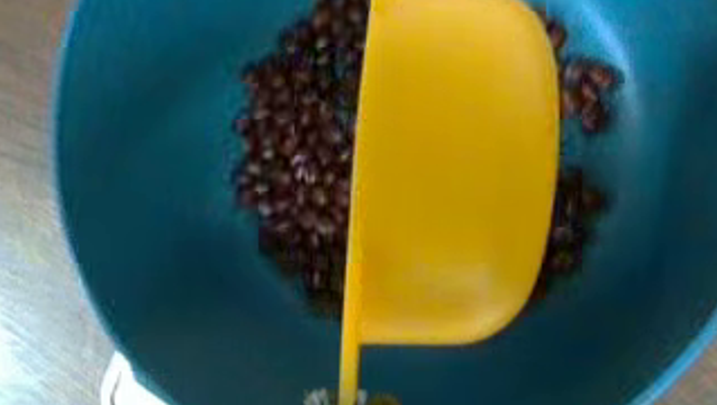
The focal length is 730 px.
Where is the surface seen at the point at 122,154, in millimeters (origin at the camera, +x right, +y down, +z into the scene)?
(-65, -14, 202)

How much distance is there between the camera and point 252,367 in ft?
0.626

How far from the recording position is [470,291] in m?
0.101

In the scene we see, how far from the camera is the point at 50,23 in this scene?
31.5 cm

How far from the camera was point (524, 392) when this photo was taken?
175 mm

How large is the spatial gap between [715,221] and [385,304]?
9.1 cm

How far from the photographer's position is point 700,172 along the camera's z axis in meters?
0.168

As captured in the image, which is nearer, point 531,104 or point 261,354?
point 531,104

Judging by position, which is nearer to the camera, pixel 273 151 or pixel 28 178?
pixel 273 151

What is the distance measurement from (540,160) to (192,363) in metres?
0.113

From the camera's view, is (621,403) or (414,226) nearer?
(414,226)

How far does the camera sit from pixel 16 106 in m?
0.316

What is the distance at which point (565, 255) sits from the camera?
20.4 cm

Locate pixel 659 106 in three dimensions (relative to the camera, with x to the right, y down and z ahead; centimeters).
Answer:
(7.8, -2.5, 18.7)

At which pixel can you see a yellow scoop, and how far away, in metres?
(452, 165), 0.098 metres

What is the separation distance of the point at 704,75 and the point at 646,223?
0.138 feet

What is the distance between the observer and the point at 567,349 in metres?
0.183
